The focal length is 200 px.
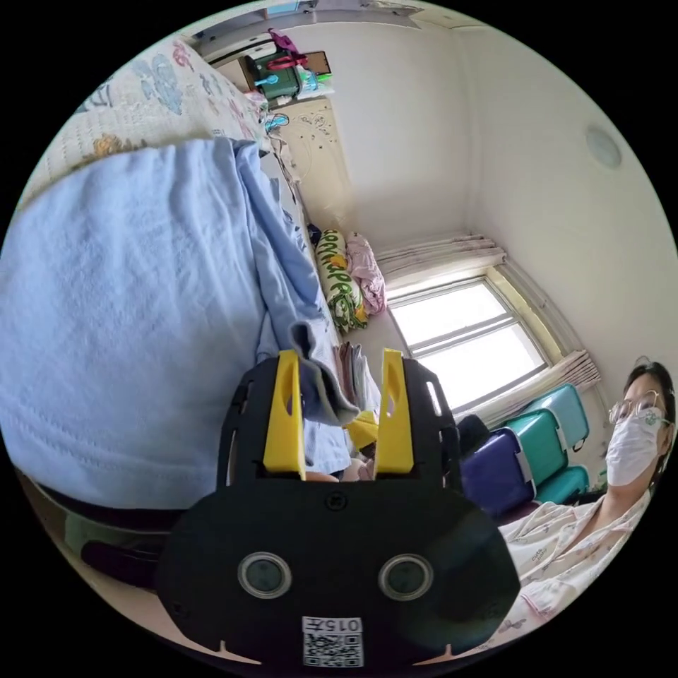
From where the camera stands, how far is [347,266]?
254.4 centimetres

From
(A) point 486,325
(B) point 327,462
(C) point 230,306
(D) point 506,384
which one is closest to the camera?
(C) point 230,306

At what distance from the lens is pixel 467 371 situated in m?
2.735

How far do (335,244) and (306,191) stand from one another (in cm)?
111.4

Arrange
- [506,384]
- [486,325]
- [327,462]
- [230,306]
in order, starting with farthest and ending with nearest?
1. [486,325]
2. [506,384]
3. [327,462]
4. [230,306]

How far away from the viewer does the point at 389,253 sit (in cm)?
359.5

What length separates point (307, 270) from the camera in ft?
1.783

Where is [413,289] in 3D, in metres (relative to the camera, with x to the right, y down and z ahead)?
(1.359, -1.053, 3.491)

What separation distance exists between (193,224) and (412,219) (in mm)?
4326

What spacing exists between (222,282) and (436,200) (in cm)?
452.4

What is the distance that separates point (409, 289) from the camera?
136.16 inches

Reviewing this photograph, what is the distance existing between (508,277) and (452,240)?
1402 millimetres

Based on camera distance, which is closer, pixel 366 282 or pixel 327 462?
pixel 327 462

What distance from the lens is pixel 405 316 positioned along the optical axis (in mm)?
3472

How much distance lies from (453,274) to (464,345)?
4.616 ft

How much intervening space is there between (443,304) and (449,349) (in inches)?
38.15

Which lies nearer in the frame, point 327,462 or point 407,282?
point 327,462

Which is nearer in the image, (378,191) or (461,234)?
(378,191)

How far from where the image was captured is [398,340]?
2.820m

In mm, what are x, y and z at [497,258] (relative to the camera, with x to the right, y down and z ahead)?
(3239, -1805, 3103)

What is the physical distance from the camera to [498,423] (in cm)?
173.5

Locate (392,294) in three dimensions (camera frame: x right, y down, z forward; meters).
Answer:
(0.929, -0.928, 3.454)

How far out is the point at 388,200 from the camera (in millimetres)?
3045
